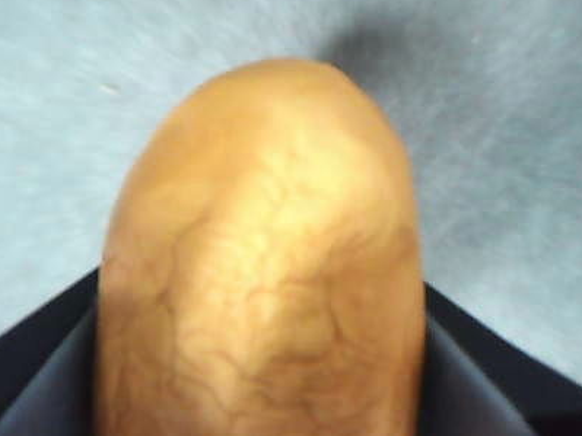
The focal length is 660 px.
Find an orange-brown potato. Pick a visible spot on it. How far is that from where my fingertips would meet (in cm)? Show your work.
Where the fingertips would meet: at (260, 277), depth ≈ 13.4 cm
Orange-brown potato: at (260, 320), depth ≈ 7.8 cm
Forward = object depth - fingertip depth = 7.8 - 13.4 = -5.6 cm
Right of the fingertips ≈ 0.0 cm
Down from the fingertips ≈ -0.6 cm
Total distance = √(forward² + right² + down²) = √((-5.6)² + 0.0² + (-0.6)²) = 5.6 cm
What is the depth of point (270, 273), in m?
0.080
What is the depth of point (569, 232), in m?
0.170
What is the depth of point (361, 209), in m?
0.087
